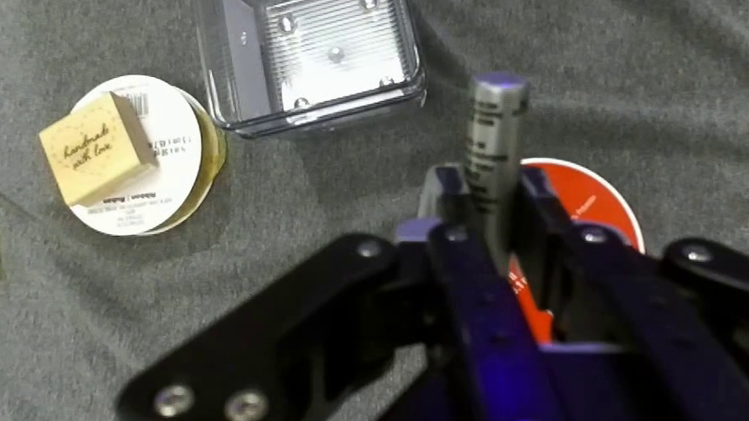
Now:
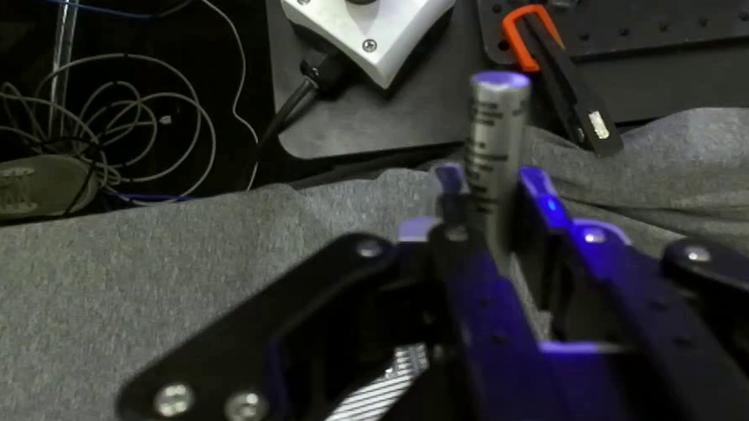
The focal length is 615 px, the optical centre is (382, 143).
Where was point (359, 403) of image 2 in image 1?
[343, 35]
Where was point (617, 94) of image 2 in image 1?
out of view
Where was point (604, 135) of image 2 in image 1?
out of view
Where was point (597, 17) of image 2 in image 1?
out of view
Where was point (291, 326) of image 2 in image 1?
on the gripper
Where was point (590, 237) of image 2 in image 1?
on the gripper
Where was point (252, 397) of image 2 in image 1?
on the gripper
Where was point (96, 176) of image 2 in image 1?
hidden
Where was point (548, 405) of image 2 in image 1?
on the gripper
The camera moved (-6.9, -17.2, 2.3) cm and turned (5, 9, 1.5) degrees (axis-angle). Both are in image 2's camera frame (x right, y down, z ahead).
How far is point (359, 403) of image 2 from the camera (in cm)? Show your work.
Match in image 1: (343, 35)
Lens distortion: small
Corrected for the turn = (343, 35) rotated by (-5, -9, -1.5) degrees = (243, 90)
Shift in y = 90 - 403 = -313 px
Pixels from centre = 90 - 143 = -53 px
Depth = (focal length * move down - pixels from centre * move ahead) / shift = (615 * (-17.2) - (-53) * 2.3) / (-313) = (-10578 - (-121.9)) / (-313) = -10456.1 / (-313) = 33.4 cm
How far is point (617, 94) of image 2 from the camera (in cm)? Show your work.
Match in image 1: out of view, so can't triangulate
Estimated depth: about 39.5 cm
